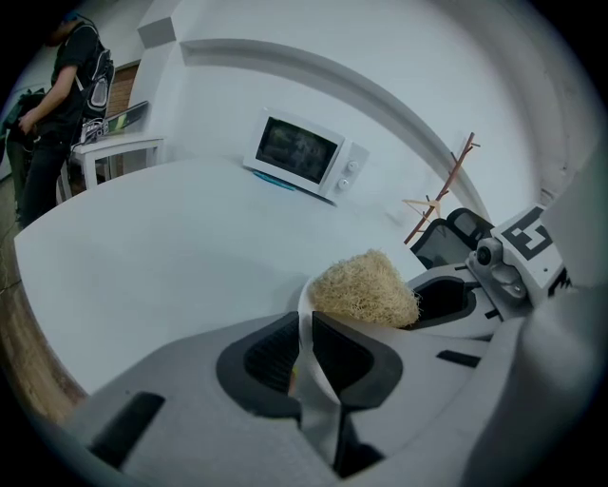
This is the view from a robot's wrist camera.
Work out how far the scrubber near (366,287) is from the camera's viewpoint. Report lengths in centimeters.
10.2
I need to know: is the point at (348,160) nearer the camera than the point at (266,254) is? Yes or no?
No.
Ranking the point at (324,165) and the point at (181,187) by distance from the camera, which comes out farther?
point at (324,165)
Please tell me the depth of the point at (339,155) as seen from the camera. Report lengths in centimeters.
45.6
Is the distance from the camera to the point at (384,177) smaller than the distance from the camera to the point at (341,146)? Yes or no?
No.
